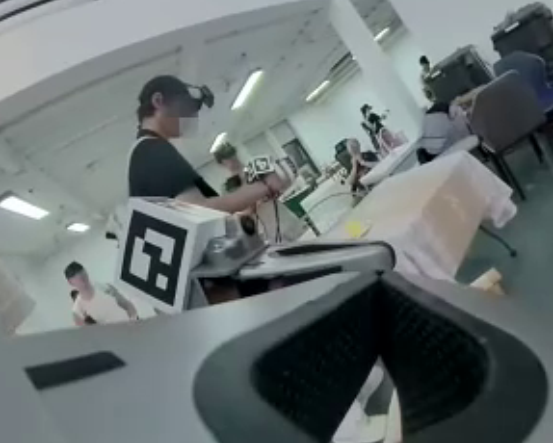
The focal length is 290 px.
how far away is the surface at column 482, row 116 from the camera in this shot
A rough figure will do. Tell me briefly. Roughly 1192 millimetres from the viewpoint.
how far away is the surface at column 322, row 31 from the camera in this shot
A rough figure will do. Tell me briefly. Roughly 3553 millimetres from the viewpoint.
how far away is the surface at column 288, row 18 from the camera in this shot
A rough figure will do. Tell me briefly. Roughly 3000 millimetres from the viewpoint.
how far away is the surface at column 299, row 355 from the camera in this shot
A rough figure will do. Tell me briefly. Roughly 80 millimetres from the viewpoint.
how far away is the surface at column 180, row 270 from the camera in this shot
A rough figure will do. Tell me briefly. Roughly 201 millimetres from the viewpoint.
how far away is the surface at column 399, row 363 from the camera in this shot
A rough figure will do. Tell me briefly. Roughly 101 millimetres from the viewpoint.
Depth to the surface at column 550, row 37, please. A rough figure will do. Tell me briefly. Approximately 1222 millimetres.
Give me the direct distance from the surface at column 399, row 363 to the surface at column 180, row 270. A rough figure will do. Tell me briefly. 144 millimetres or so.
